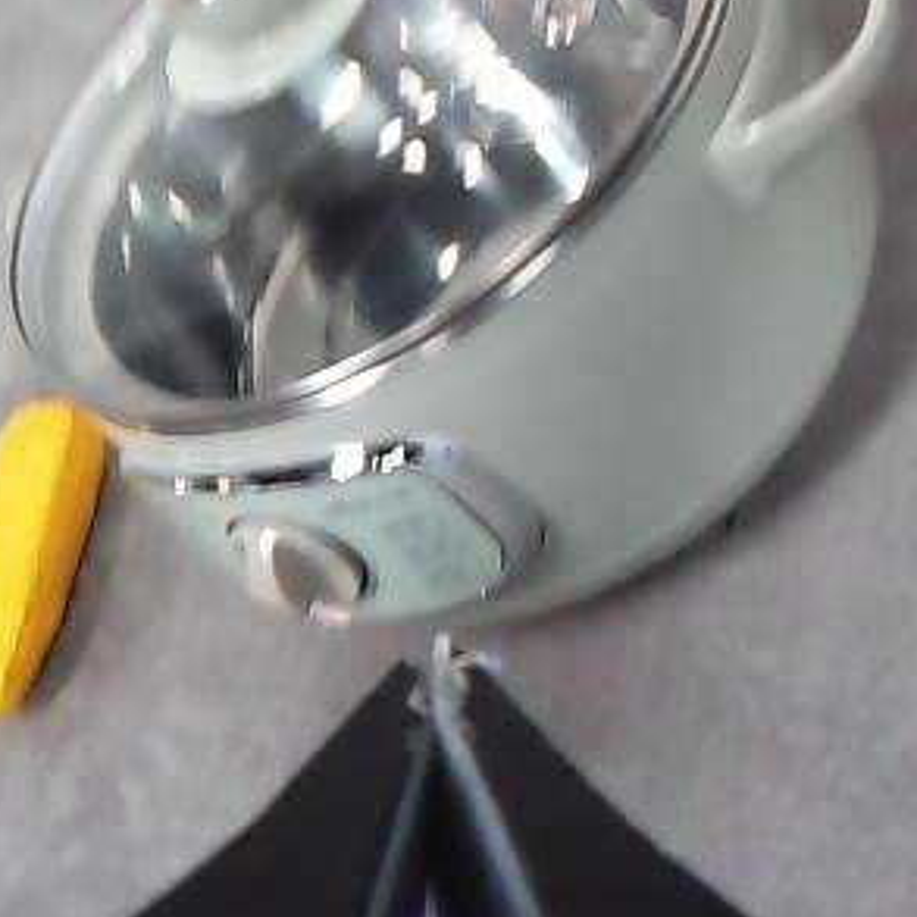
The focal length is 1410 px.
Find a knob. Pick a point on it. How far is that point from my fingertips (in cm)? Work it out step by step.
Where the fingertips would meet: pixel (449, 693), depth ≈ 13.4 cm
Knob: pixel (295, 568), depth ≈ 37.3 cm
Ahead = object depth − fingertip depth = 37.3 − 13.4 = 23.9 cm
Right of the fingertips ≈ -4.1 cm
Down from the fingertips ≈ 1.3 cm
Total distance = √(ahead² + right² + down²) = √(23.9² + (-4.1)² + 1.3²) = 24.3 cm
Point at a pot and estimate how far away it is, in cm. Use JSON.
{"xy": [449, 220], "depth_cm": 51.2}
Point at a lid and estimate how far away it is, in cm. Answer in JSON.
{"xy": [395, 57], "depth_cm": 48.4}
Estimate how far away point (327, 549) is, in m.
0.366
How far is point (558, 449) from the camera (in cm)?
35.3
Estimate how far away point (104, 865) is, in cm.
47.5
